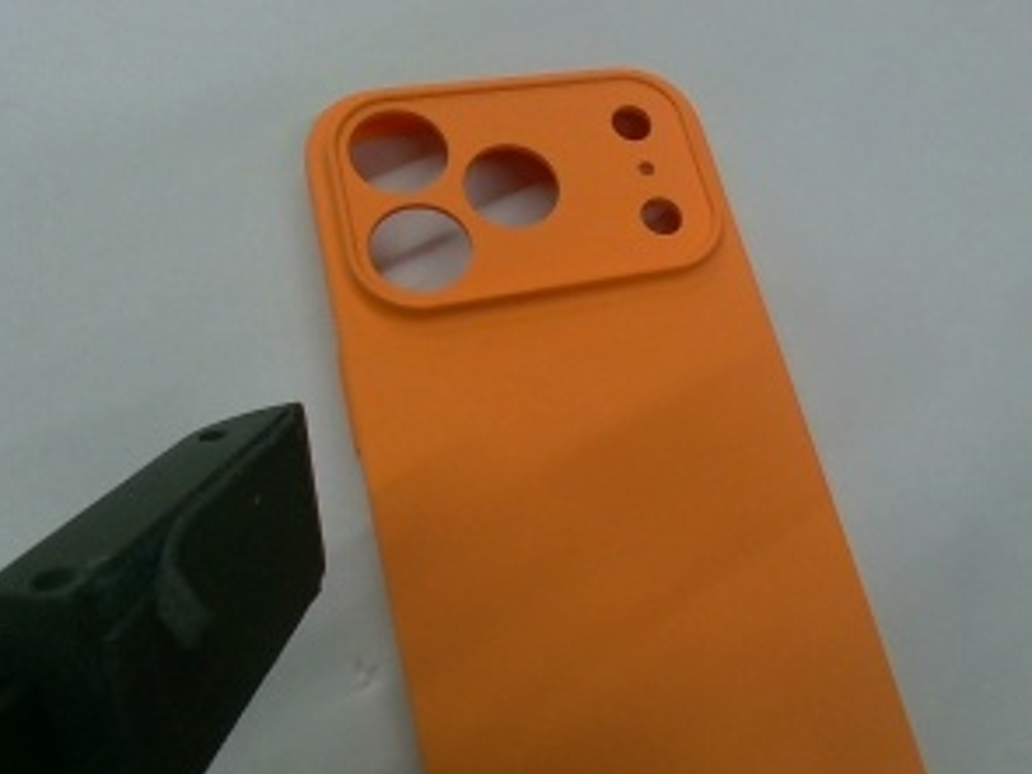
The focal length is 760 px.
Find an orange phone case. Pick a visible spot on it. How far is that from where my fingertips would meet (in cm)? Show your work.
Where the fingertips would meet: at (681, 463), depth ~ 11.2 cm
Orange phone case: at (606, 509), depth ~ 12.3 cm
Forward = object depth - fingertip depth = 12.3 - 11.2 = 1.1 cm
Right of the fingertips ~ -1.1 cm
Down from the fingertips ~ 0.8 cm
Straight-line distance = sqrt(forward**2 + right**2 + down**2) = sqrt(1.1**2 + (-1.1)**2 + 0.8**2) = 1.7 cm
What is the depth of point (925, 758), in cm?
13.1
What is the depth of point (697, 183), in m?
0.14
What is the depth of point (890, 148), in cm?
17.1
